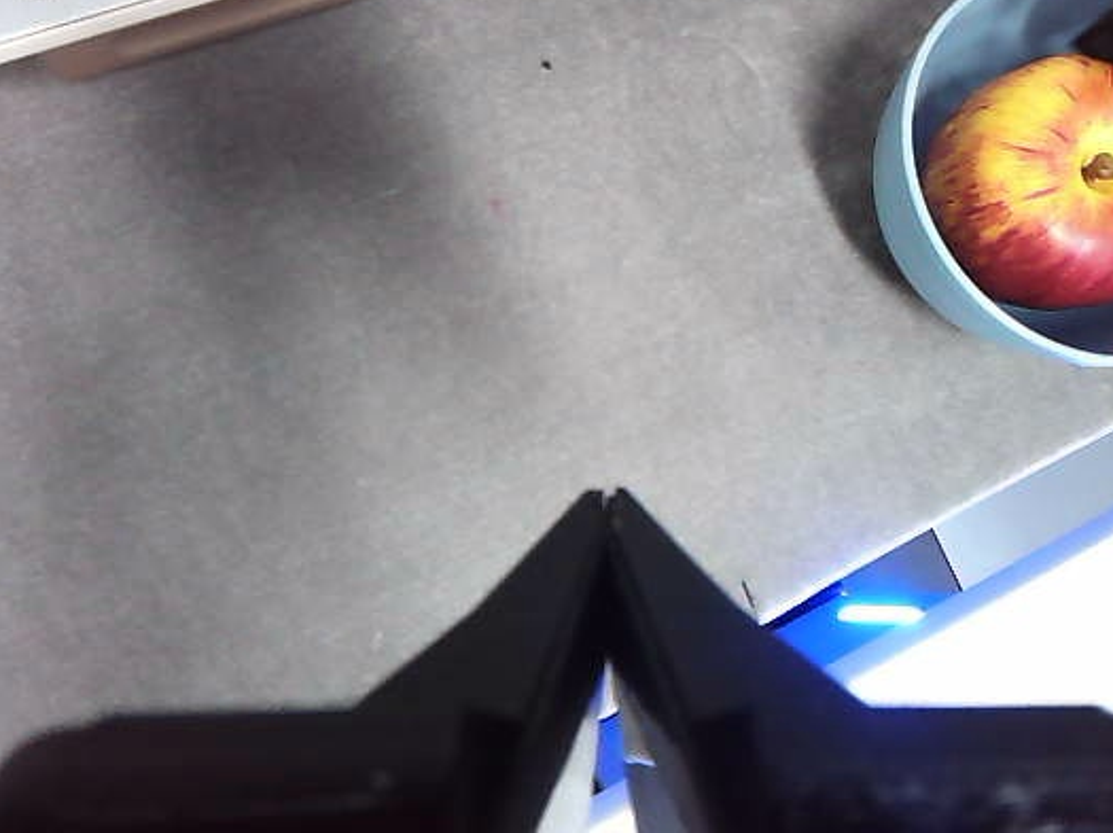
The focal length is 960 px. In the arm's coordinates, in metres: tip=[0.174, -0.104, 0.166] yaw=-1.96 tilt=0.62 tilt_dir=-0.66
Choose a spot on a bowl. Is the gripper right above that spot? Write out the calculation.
Bowl: at (1025, 15)
Where the gripper would land: (504, 560)
Offset right in the picture ≈ 0.155 m
Offset up in the picture ≈ 0.166 m
Picture right, in the arm's axes = (cos(yaw), sin(yaw)) = (cos(-1.96), sin(-1.96)) = (-0.379, -0.925)
Picture up, in the arm's axes = (-sin(yaw), cos(yaw)) = (0.925, -0.379)
Move = offset right · picture right + offset up · picture up = 0.155 · (-0.379, -0.925) + 0.166 · (0.925, -0.379) = (0.095, -0.206) m
New position = tip + move = (0.174, -0.104) + (0.095, -0.206) = (0.269, -0.310) m
Distance to move = √(0.095² + (-0.206)²) = 0.227 m
Lined up (within 0.02 m)? 0.227 ≥ 0.02, so no
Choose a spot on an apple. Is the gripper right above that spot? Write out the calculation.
Apple: at (1067, 170)
Where the gripper would land: (504, 560)
Offset right in the picture ≈ 0.146 m
Offset up in the picture ≈ 0.104 m
Picture right, in the arm's axes = (cos(yaw), sin(yaw)) = (cos(-1.96), sin(-1.96)) = (-0.379, -0.925)
Picture up, in the arm's axes = (-sin(yaw), cos(yaw)) = (0.925, -0.379)
Move = offset right · picture right + offset up · picture up = 0.146 · (-0.379, -0.925) + 0.104 · (0.925, -0.379) = (0.041, -0.174) m
New position = tip + move = (0.174, -0.104) + (0.041, -0.174) = (0.215, -0.278) m
Distance to move = √(0.041² + (-0.174)²) = 0.179 m
Lined up (within 0.02 m)? 0.179 ≥ 0.02, so no
